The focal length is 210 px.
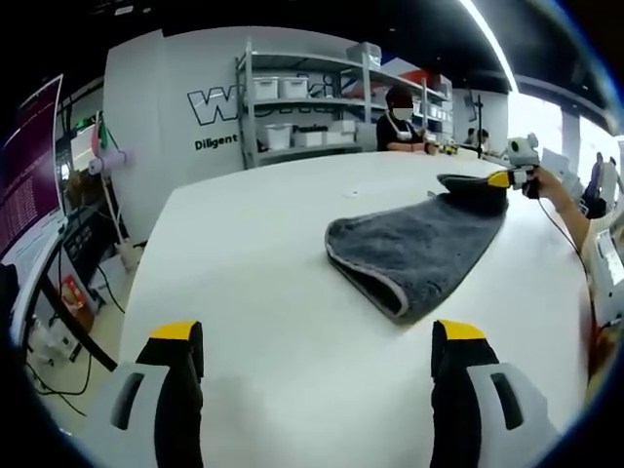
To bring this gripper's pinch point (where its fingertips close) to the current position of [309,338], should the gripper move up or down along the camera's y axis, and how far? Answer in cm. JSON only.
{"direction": "down", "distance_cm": 3.9}

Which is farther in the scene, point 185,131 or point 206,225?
point 185,131

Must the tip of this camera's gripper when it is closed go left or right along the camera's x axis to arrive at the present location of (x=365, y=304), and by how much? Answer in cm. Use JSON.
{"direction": "right", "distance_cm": 5.1}

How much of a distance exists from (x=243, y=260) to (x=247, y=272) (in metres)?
0.028

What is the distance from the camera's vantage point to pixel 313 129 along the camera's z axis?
266.1 centimetres

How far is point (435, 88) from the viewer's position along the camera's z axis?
3.239 meters

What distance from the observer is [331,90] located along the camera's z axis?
252.8 cm

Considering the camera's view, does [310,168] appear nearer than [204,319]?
No

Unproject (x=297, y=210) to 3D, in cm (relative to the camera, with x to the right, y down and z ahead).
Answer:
(-3.7, -4.9, 41.1)

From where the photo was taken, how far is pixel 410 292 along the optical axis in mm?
157

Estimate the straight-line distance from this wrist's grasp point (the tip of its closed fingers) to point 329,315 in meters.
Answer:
0.066

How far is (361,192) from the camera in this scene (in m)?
0.490

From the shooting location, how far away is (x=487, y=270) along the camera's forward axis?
0.208 m

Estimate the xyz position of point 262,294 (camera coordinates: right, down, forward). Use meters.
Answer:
(-0.057, 0.065, 0.210)

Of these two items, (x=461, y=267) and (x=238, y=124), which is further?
(x=238, y=124)

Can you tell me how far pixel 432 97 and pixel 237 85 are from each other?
3.752 metres

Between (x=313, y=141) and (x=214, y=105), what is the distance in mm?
1294

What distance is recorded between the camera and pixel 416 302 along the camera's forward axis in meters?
0.154

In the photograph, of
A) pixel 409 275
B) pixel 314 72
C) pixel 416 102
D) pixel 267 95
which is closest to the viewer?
pixel 409 275

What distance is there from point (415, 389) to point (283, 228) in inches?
11.67

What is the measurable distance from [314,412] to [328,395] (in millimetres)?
17

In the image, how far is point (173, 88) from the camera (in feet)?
4.787

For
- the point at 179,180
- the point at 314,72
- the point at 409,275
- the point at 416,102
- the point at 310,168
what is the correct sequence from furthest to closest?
the point at 416,102 → the point at 314,72 → the point at 179,180 → the point at 310,168 → the point at 409,275

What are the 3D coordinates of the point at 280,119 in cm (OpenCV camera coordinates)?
(-46.6, -149.0, 236.5)

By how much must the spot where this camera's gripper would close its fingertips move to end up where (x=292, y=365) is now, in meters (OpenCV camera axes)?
(-0.016, 0.052, 0.015)

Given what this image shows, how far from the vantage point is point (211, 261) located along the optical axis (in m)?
0.267

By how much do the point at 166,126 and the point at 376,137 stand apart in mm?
2247
